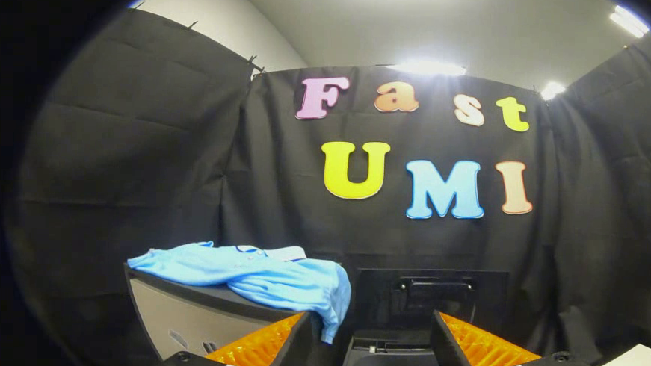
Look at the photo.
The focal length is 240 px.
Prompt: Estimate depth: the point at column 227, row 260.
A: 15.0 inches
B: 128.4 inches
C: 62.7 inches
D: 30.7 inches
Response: A

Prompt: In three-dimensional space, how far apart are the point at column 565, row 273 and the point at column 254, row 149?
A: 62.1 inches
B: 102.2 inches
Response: A

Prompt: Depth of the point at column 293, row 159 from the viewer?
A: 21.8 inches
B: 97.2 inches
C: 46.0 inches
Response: C

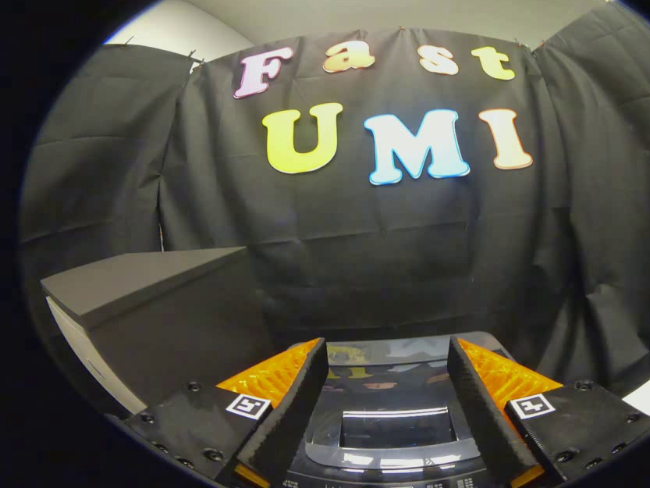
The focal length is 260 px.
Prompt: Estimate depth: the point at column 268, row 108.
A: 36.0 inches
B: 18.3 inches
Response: A

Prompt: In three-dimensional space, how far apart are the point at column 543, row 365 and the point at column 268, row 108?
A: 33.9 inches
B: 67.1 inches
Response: B

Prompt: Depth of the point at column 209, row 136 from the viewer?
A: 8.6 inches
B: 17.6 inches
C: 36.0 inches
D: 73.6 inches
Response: C

